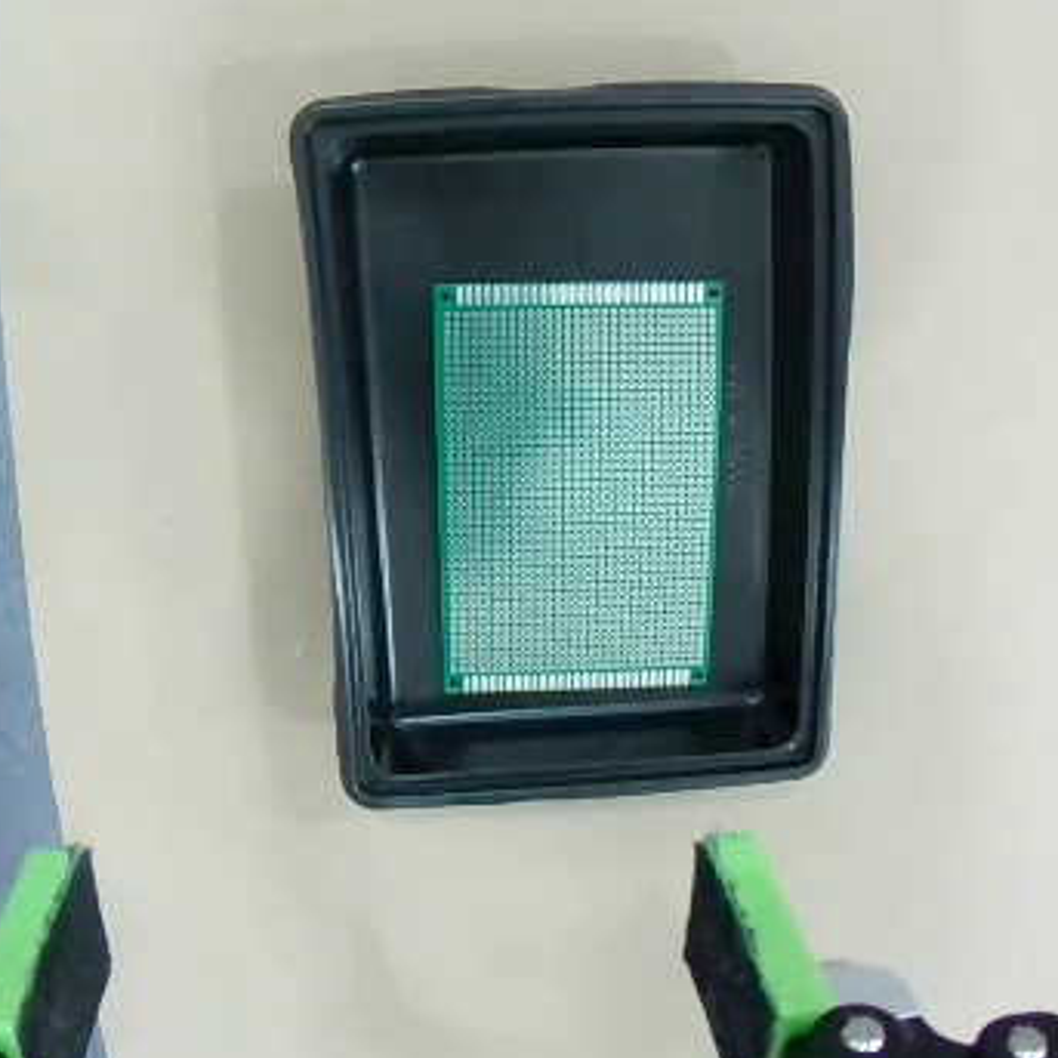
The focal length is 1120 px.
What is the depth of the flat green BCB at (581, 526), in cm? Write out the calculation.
Actual size: about 11.9 cm
Endpoints: (577, 281), (585, 688)
Size in pixels = sqrt((585 - 577)^2 + (688 - 281)^2) = 407 px
Distance = focal length * actual size / size in pixels = 1120 * 11.9 / 407 = 32.7 cm
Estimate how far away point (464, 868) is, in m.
0.350
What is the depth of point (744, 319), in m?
0.293
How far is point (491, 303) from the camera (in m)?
0.295
